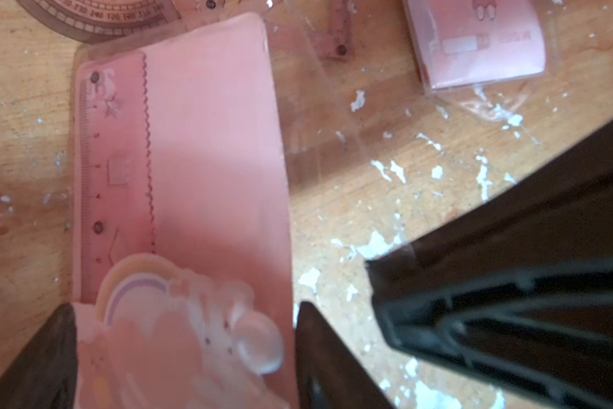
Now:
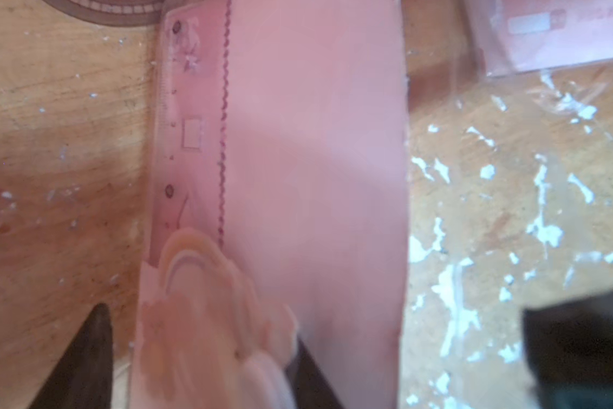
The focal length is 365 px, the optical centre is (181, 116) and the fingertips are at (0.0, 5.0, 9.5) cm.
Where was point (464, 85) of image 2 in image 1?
[412, 97]
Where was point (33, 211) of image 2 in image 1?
[30, 214]
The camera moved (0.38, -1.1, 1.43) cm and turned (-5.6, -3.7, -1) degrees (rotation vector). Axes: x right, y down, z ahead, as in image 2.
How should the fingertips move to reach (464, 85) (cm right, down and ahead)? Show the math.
Match in image 1: (412, 97)
Lens distortion: small
Without the rotation = (412, 97) rotated by (5.6, 3.7, 1) degrees = (450, 64)
Disparity in y = 64 - 85 = -21 px
Pixels from centre = 64 - 116 = -52 px
Depth = (focal length * move down - pixels from centre * move ahead) / disparity = (365 * (-1.1) - (-52) * 1.43) / (-21) = (-401.5 - (-74.36)) / (-21) = -327.14 / (-21) = 15.6 cm
Right of the camera: about 12.2 cm
Down from the camera: about -1.2 cm
Offset = (right, down, depth) - fingertips = (12.2, -1.2, 15.6) - (0.0, 5.0, 9.5) = (12.2, -6.2, 6.1) cm
Between the fingers? no
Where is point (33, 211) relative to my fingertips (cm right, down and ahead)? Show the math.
Match in image 1: (30, 214)
Lens distortion: small
Without the rotation = (30, 214) rotated by (5.6, 3.7, 1) degrees = (58, 172)
Disparity in y = 172 - 211 = -39 px
Pixels from centre = 172 - 116 = 56 px
Depth = (focal length * move down - pixels from centre * move ahead) / disparity = (365 * (-1.1) - 56 * 1.43) / (-39) = (-401.5 - 80.08) / (-39) = -481.58 / (-39) = 12.3 cm
Right of the camera: about -5.0 cm
Down from the camera: about 3.0 cm
Offset = (right, down, depth) - fingertips = (-5.0, 3.0, 12.3) - (0.0, 5.0, 9.5) = (-5.0, -2.0, 2.8) cm
Between the fingers? no
